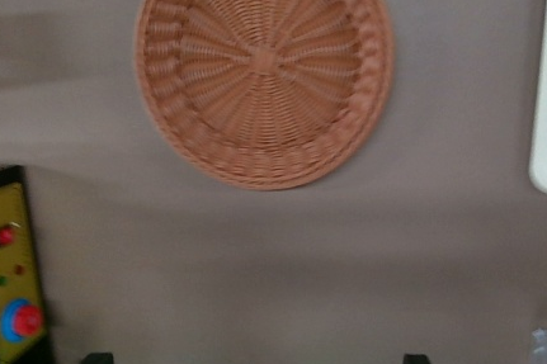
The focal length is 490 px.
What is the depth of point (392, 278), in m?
0.65
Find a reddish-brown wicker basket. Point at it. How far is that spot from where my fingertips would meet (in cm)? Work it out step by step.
Where the fingertips would meet: at (262, 362), depth ~ 16.3 cm
Reddish-brown wicker basket: at (263, 57), depth ~ 58.3 cm
Forward = object depth - fingertip depth = 58.3 - 16.3 = 42.0 cm
Right of the fingertips ~ -3.0 cm
Down from the fingertips ~ -22.7 cm
Straight-line distance = sqrt(forward**2 + right**2 + down**2) = sqrt(42.0**2 + (-3.0)**2 + (-22.7)**2) = 47.8 cm
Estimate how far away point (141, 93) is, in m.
0.57
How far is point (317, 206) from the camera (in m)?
0.64
